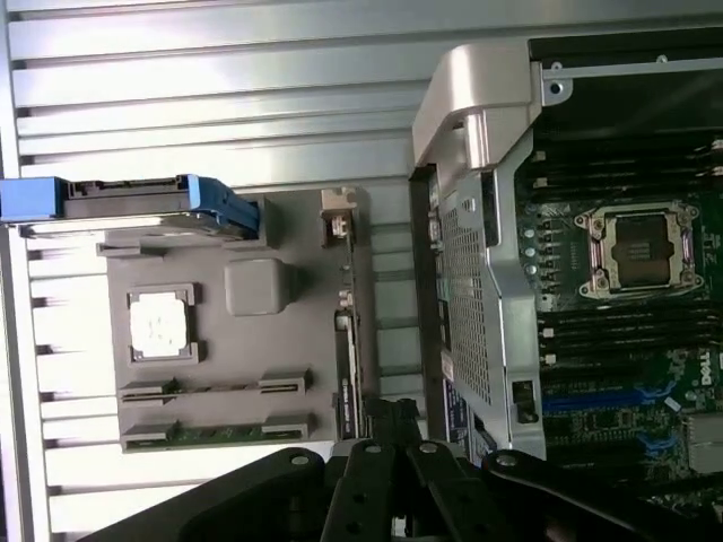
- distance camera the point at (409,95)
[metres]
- 0.370 metres
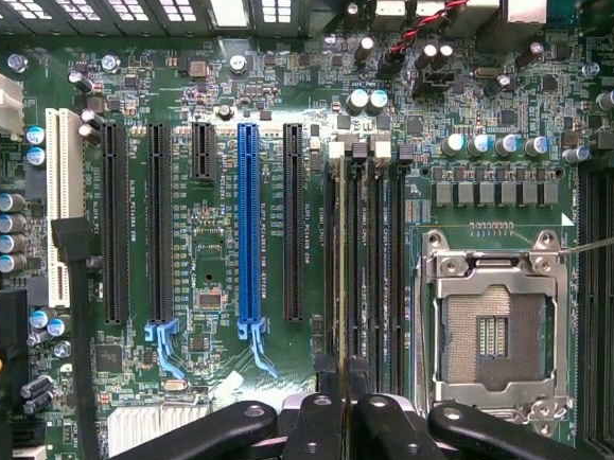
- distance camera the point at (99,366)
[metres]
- 0.193 metres
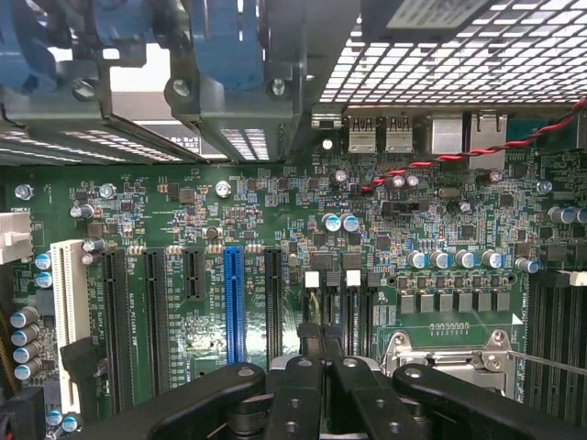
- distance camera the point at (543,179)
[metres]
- 0.194 metres
